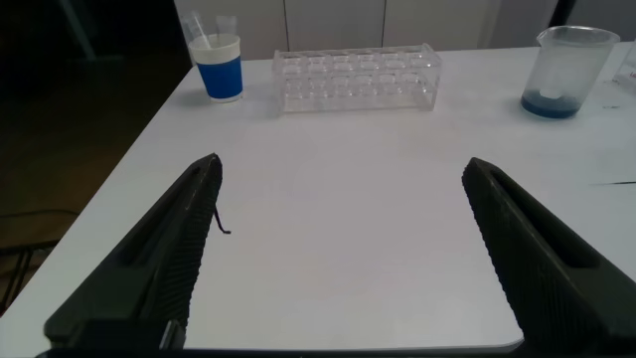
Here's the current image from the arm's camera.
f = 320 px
Does the spot at pixel (593, 113) sit beyond the 20 cm mark from the camera?
=> yes
I want to know how far the spot at pixel (149, 95) is from the camera.
=> about 237.8 cm
Depth-wise, the spot at pixel (154, 233) or the spot at pixel (354, 41): which comes first?
=> the spot at pixel (154, 233)
